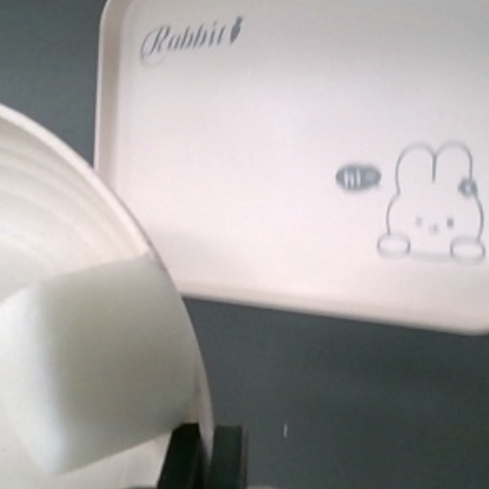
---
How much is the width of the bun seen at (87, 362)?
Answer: 0.044 m
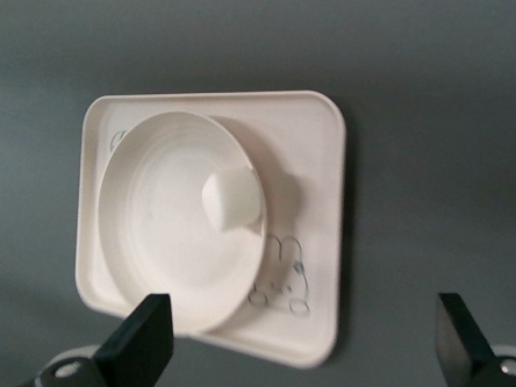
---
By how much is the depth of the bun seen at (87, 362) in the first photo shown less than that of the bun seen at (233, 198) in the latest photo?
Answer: 0.237 m
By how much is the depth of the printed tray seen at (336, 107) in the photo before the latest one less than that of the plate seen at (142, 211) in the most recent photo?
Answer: 0.070 m
